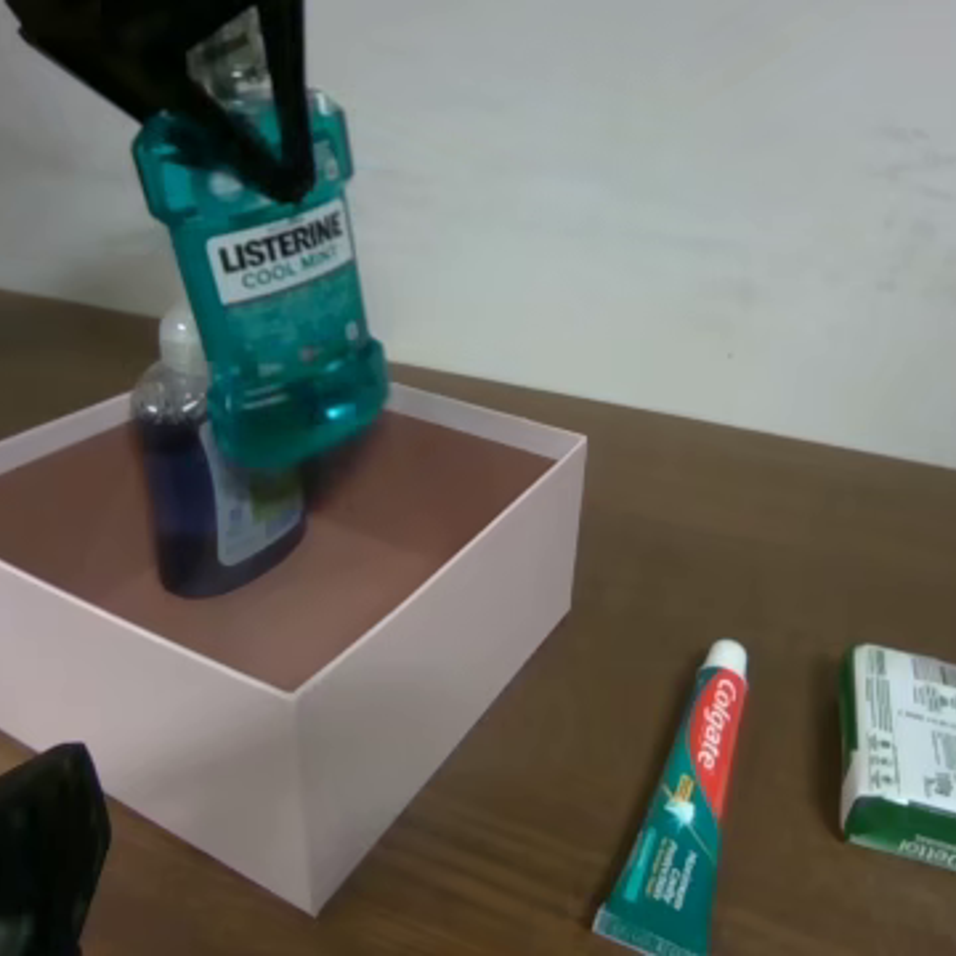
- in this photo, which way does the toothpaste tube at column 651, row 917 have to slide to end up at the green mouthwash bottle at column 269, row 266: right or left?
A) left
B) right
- A) left
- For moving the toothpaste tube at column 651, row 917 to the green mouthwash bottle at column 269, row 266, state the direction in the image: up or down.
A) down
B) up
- B) up
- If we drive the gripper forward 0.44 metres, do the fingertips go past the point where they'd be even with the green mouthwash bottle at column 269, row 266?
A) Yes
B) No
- A) Yes
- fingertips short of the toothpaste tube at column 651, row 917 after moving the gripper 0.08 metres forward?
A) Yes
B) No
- A) Yes
